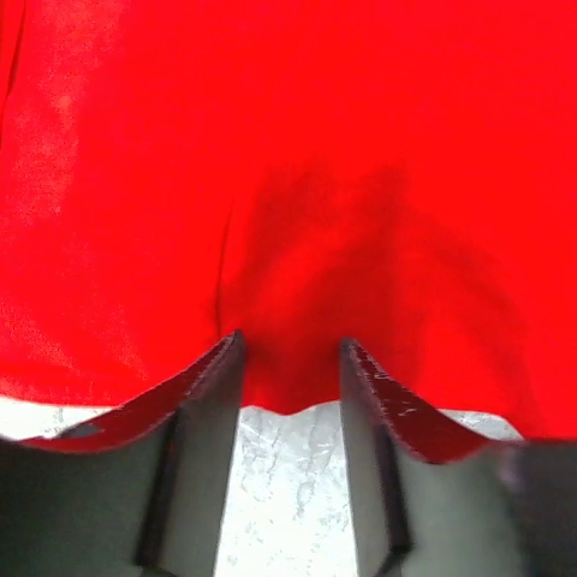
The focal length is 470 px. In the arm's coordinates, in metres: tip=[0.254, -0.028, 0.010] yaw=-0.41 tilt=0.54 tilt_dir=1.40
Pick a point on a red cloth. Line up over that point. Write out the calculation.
Red cloth: at (451, 185)
Going straight down, the gripper lands at: (291, 346)
Gap right in the image ≈ 0.045 m
Gap up in the image ≈ 0.051 m
Image right, in the arm's axes = (cos(yaw), sin(yaw)) = (cos(-0.41), sin(-0.41)) = (0.917, -0.399)
Image up, in the arm's axes = (-sin(yaw), cos(yaw)) = (0.399, 0.917)
Move = gap right * image right + gap up * image up = 0.045 * (0.917, -0.399) + 0.051 * (0.399, 0.917) = (0.062, 0.029) m
Goal = tip + move = (0.254, -0.028) + (0.062, 0.029) = (0.316, 0.001) m
Length of the move = sqrt(0.062^2 + 0.029^2) = 0.068 m
Already lined up (within 0.02 m)? 0.068 >= 0.02, so no
